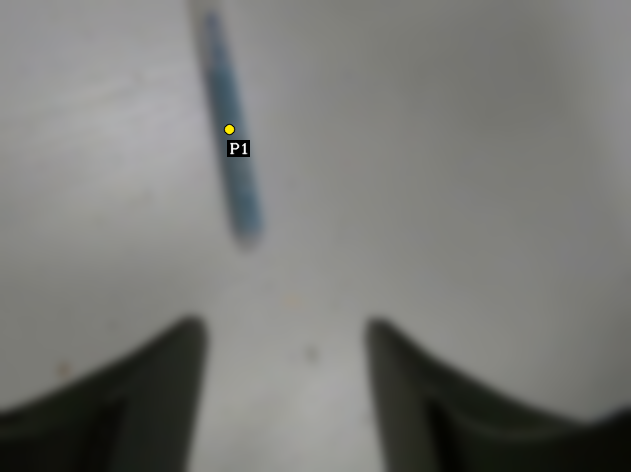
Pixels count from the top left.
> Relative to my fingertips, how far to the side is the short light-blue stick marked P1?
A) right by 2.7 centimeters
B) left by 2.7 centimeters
B)
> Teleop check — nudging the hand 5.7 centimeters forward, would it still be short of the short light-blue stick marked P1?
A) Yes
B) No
A)
